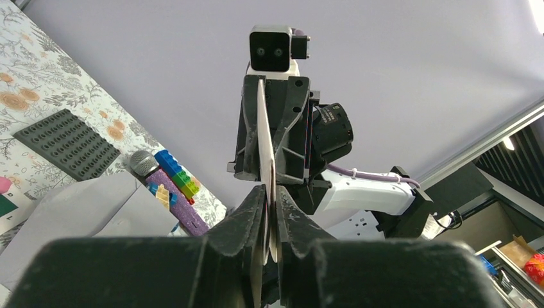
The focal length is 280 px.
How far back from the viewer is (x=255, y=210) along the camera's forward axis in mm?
104

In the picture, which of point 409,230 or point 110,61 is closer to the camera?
point 409,230

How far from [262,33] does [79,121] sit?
0.449m

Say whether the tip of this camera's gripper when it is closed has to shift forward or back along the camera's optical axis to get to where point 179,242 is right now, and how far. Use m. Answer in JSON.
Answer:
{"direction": "back", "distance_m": 0.111}

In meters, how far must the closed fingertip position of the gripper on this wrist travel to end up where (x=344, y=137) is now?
0.219

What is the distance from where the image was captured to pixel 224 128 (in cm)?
77.1

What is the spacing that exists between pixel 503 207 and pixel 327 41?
428.8cm

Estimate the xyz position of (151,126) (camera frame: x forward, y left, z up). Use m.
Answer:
(0.754, 0.335, 0.085)

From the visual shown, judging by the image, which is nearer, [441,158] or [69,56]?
[69,56]

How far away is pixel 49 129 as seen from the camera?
0.457 meters

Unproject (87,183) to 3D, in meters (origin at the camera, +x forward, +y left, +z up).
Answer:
(0.419, 0.285, -0.040)

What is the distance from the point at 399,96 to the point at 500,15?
0.991 ft

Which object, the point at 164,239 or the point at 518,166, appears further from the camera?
the point at 518,166

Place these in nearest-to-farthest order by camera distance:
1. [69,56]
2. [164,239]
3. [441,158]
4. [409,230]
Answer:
[164,239]
[409,230]
[69,56]
[441,158]

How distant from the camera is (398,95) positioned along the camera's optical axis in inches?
29.63

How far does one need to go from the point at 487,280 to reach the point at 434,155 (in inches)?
36.08

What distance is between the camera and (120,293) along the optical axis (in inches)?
1.17

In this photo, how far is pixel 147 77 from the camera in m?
0.710

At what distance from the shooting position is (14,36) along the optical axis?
54.8 centimetres

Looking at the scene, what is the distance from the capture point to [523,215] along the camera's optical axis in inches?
133.92

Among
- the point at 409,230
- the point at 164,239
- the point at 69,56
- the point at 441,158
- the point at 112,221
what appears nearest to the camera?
the point at 164,239

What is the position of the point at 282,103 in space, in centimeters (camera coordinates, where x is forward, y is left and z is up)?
(25.2, -0.8, 4.9)

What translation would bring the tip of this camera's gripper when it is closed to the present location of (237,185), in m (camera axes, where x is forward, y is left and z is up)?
(0.690, 0.108, -0.067)

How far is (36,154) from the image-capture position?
0.425 m

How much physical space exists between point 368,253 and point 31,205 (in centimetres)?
48.2

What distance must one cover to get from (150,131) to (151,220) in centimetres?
36.7

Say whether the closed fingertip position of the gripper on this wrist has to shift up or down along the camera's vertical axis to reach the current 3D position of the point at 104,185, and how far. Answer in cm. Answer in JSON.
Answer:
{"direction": "down", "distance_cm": 2.7}
